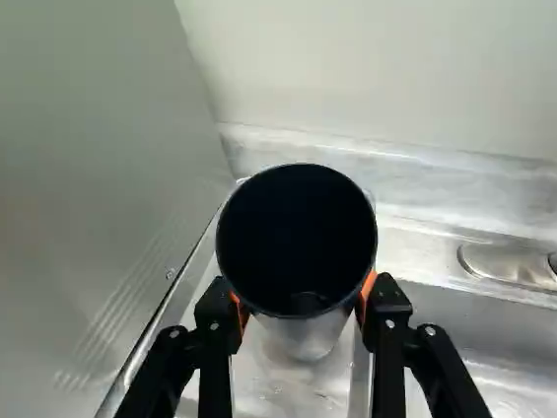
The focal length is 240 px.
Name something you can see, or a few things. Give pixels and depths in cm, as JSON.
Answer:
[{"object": "cup", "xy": [295, 222], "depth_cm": 16.9}, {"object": "tray", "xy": [282, 404], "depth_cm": 21.8}]

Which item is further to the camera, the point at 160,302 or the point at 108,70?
the point at 160,302

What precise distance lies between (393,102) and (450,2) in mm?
101

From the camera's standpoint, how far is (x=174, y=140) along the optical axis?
0.872ft

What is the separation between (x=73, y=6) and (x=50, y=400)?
10.49 inches

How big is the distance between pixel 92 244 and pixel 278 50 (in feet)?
0.93

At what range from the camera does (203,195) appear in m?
0.33

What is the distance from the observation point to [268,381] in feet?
0.77

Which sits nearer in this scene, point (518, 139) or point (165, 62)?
point (165, 62)

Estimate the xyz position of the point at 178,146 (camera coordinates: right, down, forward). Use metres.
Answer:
(-0.107, -0.067, 0.273)

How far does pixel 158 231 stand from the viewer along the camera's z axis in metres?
0.26

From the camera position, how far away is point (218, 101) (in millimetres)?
377

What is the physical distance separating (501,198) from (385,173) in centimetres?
16.4

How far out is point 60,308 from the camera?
176 millimetres

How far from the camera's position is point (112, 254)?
21.3 cm

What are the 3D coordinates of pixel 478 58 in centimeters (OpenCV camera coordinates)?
(21.0, -15.8, 23.3)

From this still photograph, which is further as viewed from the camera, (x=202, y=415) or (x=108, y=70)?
(x=108, y=70)

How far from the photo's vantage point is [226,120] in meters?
0.40
